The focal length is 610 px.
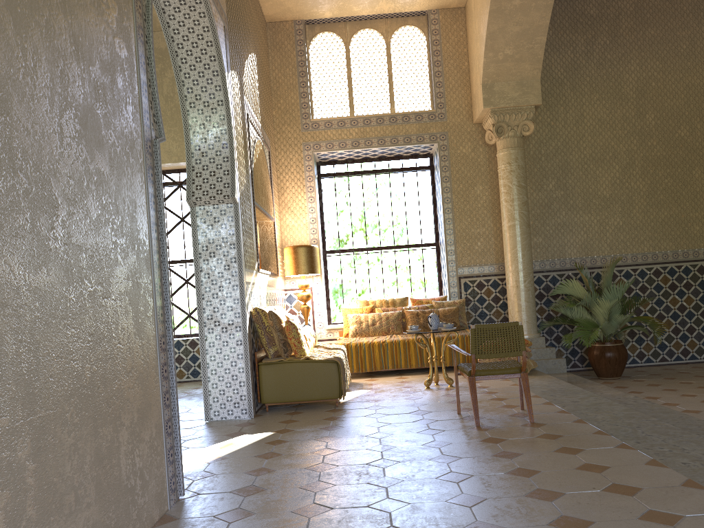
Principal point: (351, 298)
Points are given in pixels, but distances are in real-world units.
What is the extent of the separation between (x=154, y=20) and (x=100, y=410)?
11909 mm

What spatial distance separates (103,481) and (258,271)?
659 cm

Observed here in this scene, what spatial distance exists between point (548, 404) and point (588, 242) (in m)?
6.58

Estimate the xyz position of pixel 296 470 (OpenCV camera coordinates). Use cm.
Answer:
(-53, 166, 586)

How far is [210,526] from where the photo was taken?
178 inches

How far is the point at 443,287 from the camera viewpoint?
47.2 ft

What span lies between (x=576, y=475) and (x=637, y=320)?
25.2 ft

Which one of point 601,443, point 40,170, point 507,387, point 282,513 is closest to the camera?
point 40,170

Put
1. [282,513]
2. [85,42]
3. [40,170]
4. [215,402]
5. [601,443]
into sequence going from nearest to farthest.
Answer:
1. [40,170]
2. [85,42]
3. [282,513]
4. [601,443]
5. [215,402]

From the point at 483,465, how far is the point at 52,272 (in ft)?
13.1

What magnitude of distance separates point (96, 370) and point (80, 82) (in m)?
1.84

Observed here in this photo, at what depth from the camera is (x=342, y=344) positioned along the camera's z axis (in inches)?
490

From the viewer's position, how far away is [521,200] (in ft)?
41.8

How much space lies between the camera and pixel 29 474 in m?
3.00

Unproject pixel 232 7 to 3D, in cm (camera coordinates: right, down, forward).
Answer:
(-188, -455, 954)

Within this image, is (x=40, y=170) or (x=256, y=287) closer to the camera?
(x=40, y=170)

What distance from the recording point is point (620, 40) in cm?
1364

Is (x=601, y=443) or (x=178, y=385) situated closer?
(x=601, y=443)

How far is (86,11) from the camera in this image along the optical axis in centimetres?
406

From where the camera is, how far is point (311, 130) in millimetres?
13730

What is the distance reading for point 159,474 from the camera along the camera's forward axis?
15.8 feet

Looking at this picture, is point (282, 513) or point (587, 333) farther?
point (587, 333)

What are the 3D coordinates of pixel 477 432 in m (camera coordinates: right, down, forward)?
(1.43, 1.52, 6.92)
